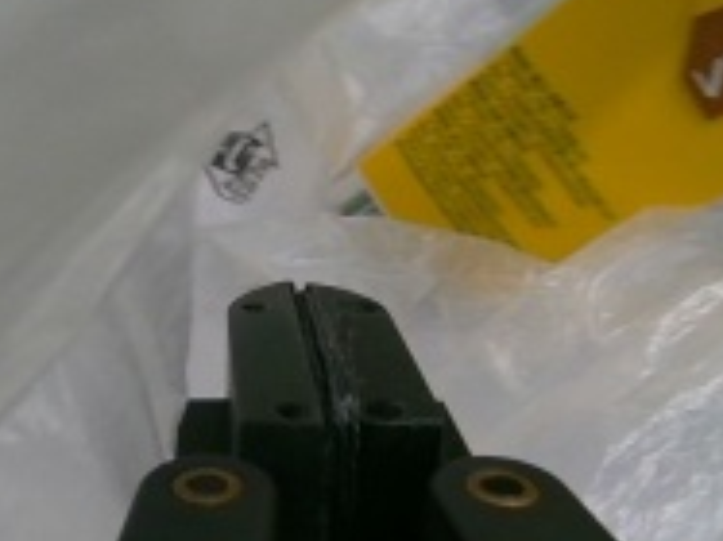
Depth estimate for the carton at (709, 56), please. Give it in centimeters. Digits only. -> 13.2
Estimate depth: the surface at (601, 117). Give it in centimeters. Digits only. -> 14.6
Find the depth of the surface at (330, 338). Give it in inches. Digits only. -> 3.9
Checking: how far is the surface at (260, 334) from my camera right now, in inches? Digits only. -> 3.9
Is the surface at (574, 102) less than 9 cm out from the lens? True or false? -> False.
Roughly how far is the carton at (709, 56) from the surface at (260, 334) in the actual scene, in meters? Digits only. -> 0.079
